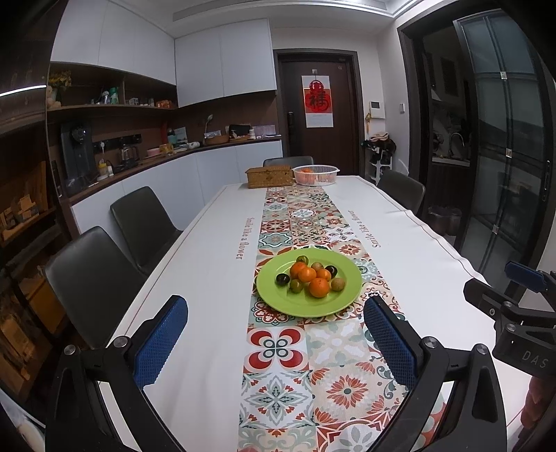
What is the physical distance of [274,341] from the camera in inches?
12.76

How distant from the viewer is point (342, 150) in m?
2.388

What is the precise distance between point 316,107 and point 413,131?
3.821ft

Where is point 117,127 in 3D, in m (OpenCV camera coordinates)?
(-1.299, -0.892, 1.223)

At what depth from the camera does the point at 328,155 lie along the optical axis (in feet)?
7.965

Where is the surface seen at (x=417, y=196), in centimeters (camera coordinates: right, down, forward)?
(56.7, -16.0, 71.0)

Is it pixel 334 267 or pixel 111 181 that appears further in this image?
pixel 111 181

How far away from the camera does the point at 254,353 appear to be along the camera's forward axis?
0.304 metres

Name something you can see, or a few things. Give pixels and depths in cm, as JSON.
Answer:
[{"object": "green plate", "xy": [299, 306], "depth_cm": 37.3}, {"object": "white basket", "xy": [315, 174], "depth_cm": 107.1}, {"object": "woven box", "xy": [269, 176], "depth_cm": 115.1}]

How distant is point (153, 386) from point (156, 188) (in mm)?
1349

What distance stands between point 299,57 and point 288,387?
2814 millimetres

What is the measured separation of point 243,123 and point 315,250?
6.763 feet

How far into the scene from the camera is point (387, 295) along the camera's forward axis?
38.1 centimetres

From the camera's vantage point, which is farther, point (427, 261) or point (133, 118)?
point (133, 118)

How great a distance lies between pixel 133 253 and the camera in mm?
891

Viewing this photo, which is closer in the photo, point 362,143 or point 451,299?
point 451,299

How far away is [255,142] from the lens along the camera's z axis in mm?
1952

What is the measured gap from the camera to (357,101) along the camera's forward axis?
1983 millimetres
